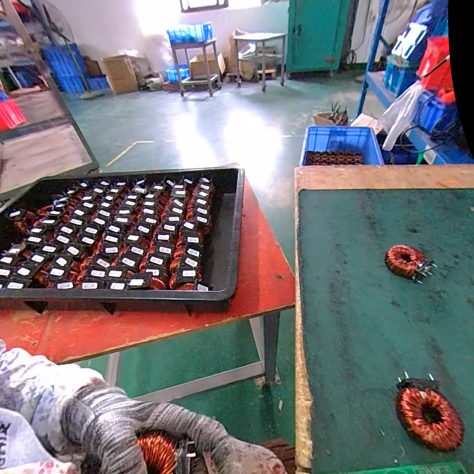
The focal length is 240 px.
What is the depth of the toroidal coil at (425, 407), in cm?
24.4
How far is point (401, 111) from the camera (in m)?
1.20
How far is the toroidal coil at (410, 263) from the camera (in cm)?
37.3
